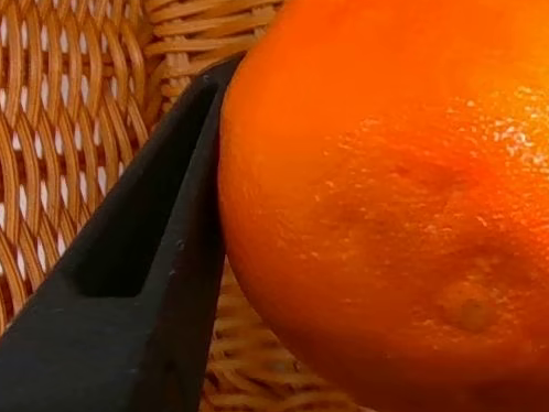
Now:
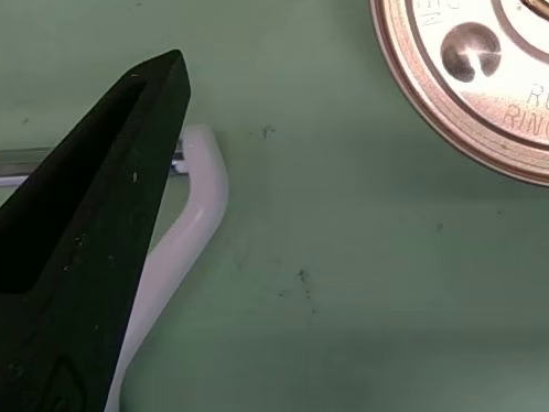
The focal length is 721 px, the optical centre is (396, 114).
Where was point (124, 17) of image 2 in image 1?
out of view
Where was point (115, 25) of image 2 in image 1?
out of view
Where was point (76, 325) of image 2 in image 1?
on the gripper
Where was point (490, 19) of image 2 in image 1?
out of view
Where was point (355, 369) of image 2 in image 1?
out of view
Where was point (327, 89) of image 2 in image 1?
out of view
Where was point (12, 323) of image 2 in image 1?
on the gripper
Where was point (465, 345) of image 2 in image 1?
out of view
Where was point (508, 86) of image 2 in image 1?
out of view
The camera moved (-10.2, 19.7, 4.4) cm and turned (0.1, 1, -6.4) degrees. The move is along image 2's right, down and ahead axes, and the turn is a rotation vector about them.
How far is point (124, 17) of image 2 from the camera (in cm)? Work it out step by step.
In image 1: out of view, so can't triangulate
Estimated depth ≈ 15.7 cm
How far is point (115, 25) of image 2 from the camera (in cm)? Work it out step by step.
In image 1: out of view, so can't triangulate
Estimated depth ≈ 15.7 cm
